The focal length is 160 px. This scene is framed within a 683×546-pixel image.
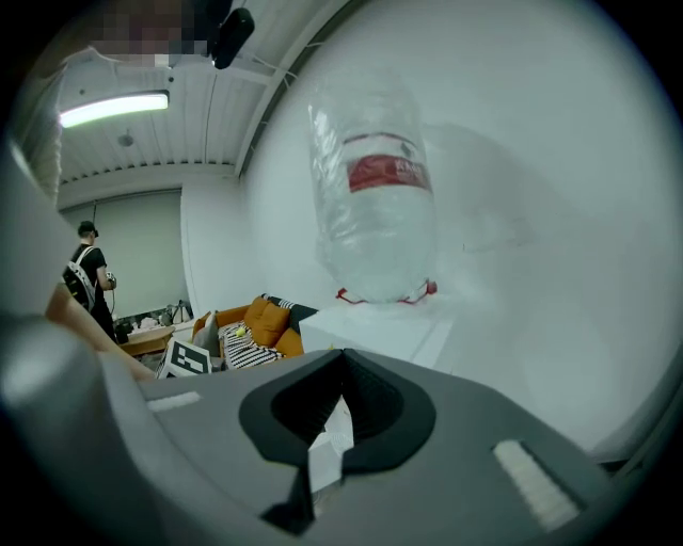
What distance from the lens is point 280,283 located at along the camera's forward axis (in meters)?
1.534

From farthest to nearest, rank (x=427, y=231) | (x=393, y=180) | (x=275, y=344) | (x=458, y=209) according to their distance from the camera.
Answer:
(x=275, y=344) → (x=458, y=209) → (x=427, y=231) → (x=393, y=180)

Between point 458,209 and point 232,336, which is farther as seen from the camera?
point 232,336

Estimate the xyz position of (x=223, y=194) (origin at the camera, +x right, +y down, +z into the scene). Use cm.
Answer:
(-200.9, -126.6, 216.1)

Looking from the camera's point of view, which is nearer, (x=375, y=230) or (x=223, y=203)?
(x=375, y=230)

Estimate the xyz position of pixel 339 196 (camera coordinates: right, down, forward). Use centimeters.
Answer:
(-0.9, -12.2, 25.1)

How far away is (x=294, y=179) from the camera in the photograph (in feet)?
3.481

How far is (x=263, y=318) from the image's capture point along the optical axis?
4.391ft

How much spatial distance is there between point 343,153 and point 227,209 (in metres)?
2.865

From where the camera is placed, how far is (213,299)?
2050 mm

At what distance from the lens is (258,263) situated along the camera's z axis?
6.781 ft

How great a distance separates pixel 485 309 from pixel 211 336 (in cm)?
221.1

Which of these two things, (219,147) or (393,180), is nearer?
(393,180)

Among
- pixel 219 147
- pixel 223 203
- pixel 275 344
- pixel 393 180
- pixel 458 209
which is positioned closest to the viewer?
pixel 393 180

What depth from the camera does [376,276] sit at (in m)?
0.266

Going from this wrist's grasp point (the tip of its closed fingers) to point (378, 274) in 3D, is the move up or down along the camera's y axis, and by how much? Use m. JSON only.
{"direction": "up", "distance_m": 0.047}

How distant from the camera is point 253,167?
6.080 feet

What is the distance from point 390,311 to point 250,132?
2.417 m

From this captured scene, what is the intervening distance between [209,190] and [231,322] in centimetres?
212.3

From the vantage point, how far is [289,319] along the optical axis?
47.28 inches

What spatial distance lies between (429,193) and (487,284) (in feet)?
1.028

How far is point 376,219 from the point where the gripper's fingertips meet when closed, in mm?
189

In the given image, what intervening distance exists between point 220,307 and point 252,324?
118.3 centimetres

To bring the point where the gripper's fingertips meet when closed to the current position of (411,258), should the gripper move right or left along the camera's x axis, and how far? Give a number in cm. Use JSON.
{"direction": "right", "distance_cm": 11.2}

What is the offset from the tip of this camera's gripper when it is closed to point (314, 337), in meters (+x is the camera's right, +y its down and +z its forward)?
(-0.055, 0.079, 0.200)

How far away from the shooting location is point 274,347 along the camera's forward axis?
41.56 inches

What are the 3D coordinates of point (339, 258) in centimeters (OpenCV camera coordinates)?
(-0.9, -2.1, 27.1)
